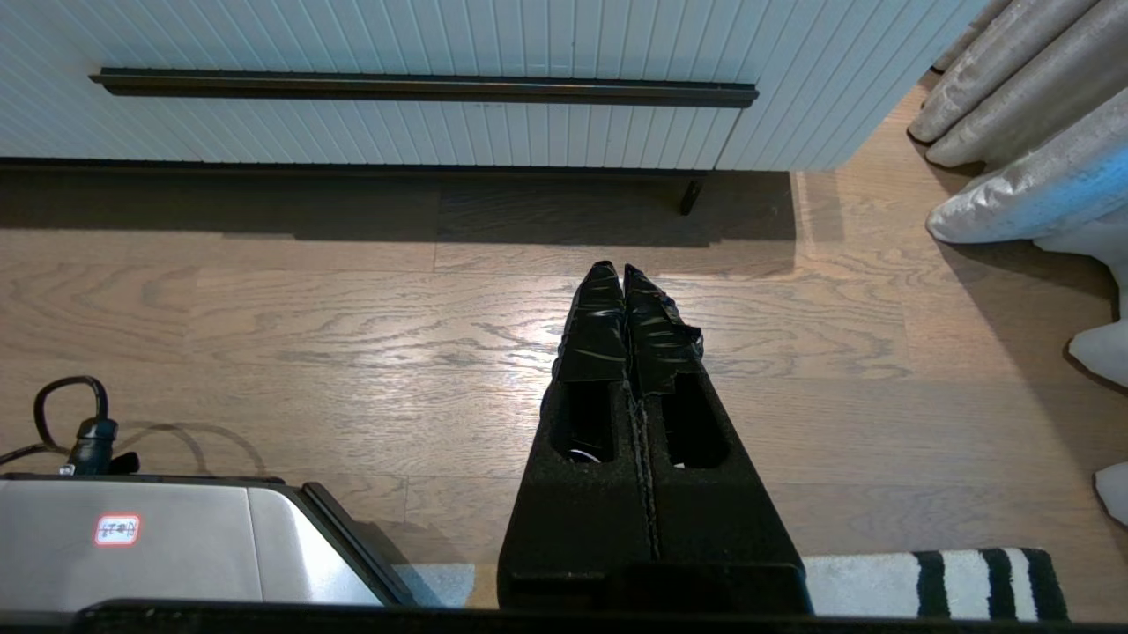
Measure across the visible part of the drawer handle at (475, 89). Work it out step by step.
Real size ≈ 59.7 cm
Edges: (92, 81), (757, 95)
Size in the image = √((757 - 92)² + (95 - 81)²) = 665 px
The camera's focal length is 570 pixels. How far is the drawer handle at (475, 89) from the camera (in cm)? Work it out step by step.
Depth = focal length · real size / size in the image = 570 · 59.7 / 665 = 51.2 cm
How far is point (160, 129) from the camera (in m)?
0.60
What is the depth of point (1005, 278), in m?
0.77
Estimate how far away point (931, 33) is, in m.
0.46
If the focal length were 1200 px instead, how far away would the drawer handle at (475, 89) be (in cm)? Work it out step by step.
Depth = focal length · real size / size in the image = 1200 · 59.7 / 665 = 107.7 cm
